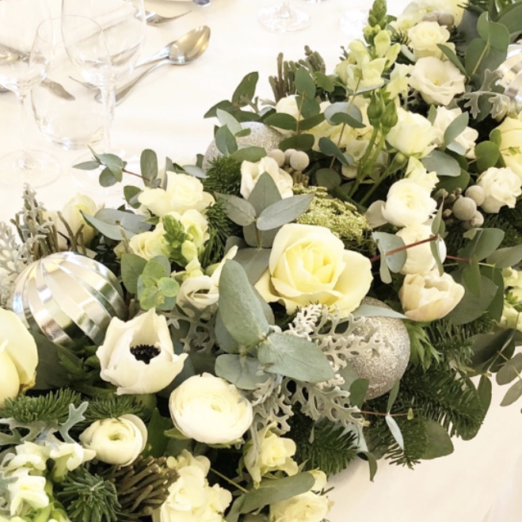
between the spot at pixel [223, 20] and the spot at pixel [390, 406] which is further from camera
spot at pixel [223, 20]
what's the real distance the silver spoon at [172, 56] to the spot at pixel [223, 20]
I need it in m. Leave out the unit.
0.118
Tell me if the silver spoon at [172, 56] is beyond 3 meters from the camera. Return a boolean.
false
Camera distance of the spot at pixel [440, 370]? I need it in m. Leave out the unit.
1.127
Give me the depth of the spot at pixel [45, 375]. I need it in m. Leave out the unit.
1.029
